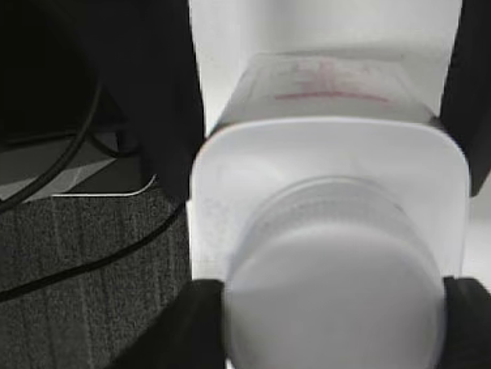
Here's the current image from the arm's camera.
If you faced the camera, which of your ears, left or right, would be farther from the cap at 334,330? right
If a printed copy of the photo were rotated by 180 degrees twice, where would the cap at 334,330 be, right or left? right
